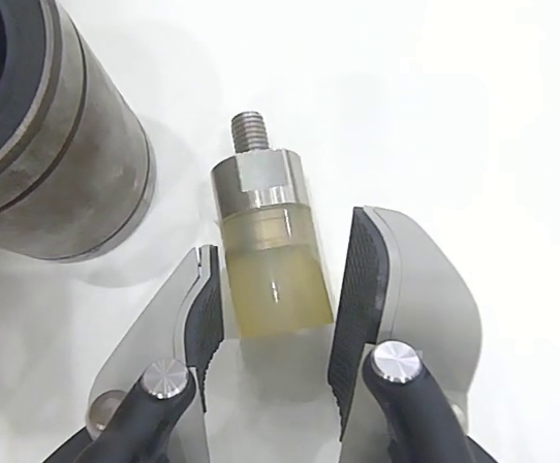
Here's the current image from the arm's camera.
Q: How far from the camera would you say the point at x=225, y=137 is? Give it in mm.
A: 154 millimetres.
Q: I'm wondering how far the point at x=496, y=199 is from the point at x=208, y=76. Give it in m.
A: Approximately 0.095 metres.
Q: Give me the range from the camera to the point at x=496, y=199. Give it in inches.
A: 6.0 inches.
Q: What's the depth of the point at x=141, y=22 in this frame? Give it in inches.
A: The depth is 6.3 inches.
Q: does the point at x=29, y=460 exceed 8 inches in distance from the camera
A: No.
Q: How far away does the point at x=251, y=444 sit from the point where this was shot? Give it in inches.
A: Somewhere near 5.7 inches.
